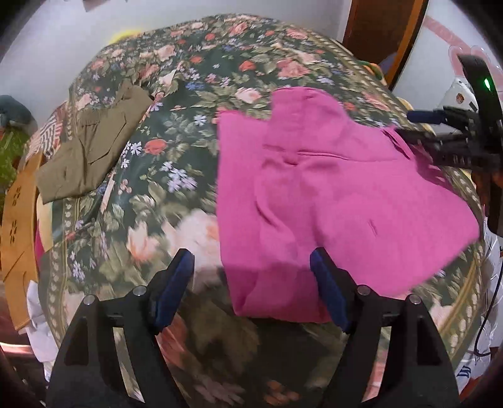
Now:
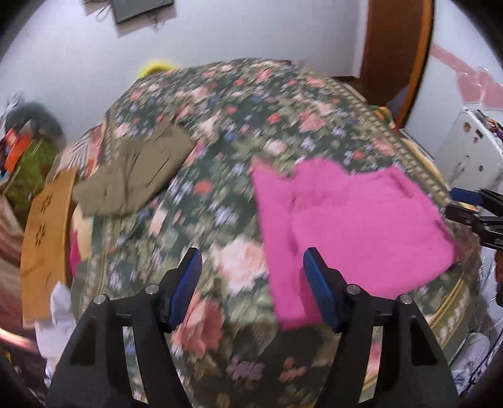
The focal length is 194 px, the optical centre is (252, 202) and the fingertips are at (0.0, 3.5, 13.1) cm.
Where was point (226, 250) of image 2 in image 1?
[182, 228]
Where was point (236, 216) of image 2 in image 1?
[194, 181]
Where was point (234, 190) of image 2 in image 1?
[195, 146]
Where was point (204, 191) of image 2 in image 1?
[156, 150]
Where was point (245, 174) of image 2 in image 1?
[209, 125]
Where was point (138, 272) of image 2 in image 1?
[95, 260]
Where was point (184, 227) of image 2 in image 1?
[131, 200]
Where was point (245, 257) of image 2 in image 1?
[206, 239]
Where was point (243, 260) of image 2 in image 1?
[204, 243]
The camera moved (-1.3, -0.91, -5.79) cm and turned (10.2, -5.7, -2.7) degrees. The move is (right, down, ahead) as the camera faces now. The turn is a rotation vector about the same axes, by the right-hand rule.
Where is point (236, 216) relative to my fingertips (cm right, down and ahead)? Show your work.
Match in image 1: (194, 181)
Lens distortion: small
With the camera's turn undone = (194, 181) rotated by (-10.2, 5.7, 2.7) degrees = (215, 214)
Disparity in x = 215 - 236 = -21 px
Pixels from centre = 215 - 252 = -37 px
Depth = (focal length * move right - pixels from centre * move ahead) / disparity = (194 * (-1.3) - (-37) * (-5.79)) / (-21) = (-252.2 - 214.23) / (-21) = -466.43 / (-21) = 22.2 cm
Right of the camera = (x - centre x) * depth / focal length = (236 - 252) * 22.2 / 194 = -1.8 cm
Down from the camera = (y - centre y) * depth / focal length = (216 - 202) * 22.2 / 194 = 1.6 cm
Offset = (right, down, depth) - fingertips = (-1.8, 1.6, 22.2) - (0.0, 3.5, 13.1) = (-1.8, -1.9, 9.1) cm
Between the fingers? no
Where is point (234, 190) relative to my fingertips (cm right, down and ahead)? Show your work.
Match in image 1: (195, 146)
Lens distortion: too large to triangulate
Depth by eye ~ 25.1 cm
Right of the camera = (x - centre x) * depth / focal length = (234 - 252) * 25.1 / 194 = -2.3 cm
Down from the camera = (y - centre y) * depth / focal length = (190 - 202) * 25.1 / 194 = -1.6 cm
Offset = (right, down, depth) - fingertips = (-2.3, -1.6, 25.1) - (0.0, 3.5, 13.1) = (-2.3, -5.1, 12.0) cm
Between the fingers? no
